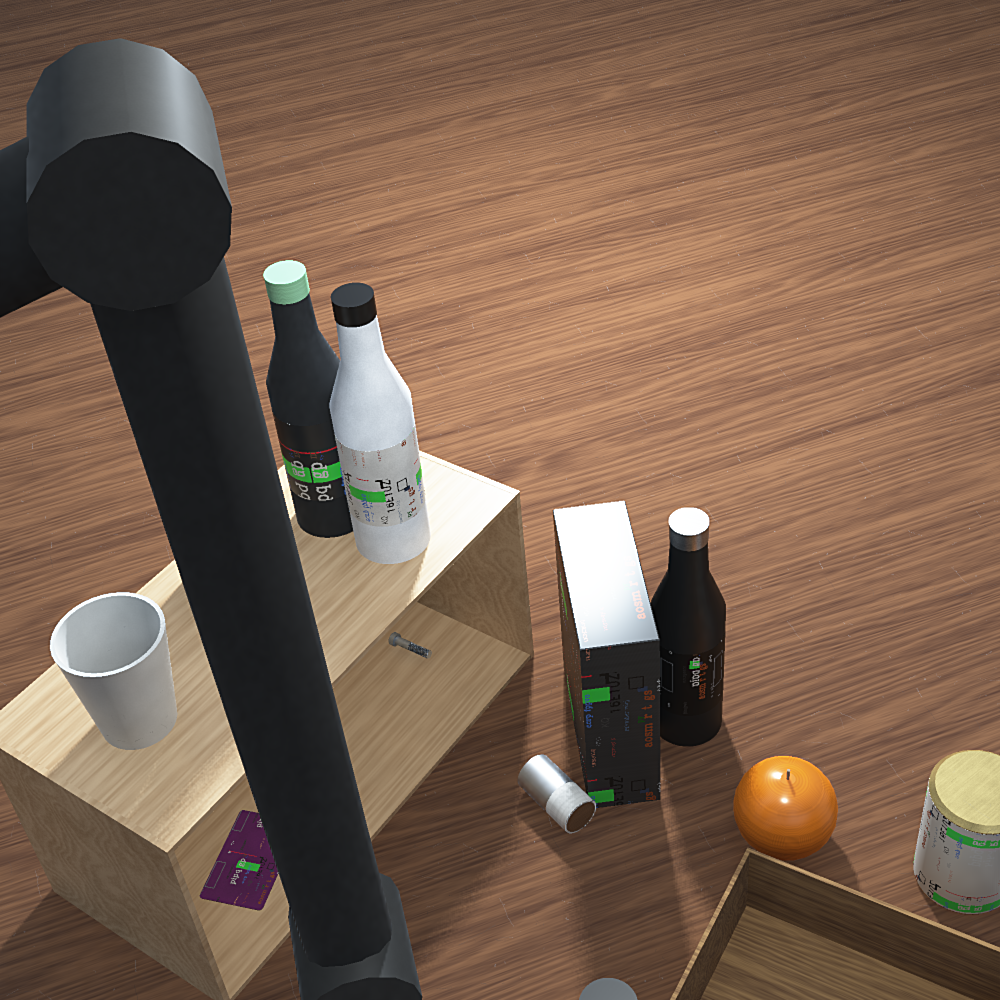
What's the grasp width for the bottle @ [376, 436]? 5.8 centimetres
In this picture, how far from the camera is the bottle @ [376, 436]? 107.6 centimetres
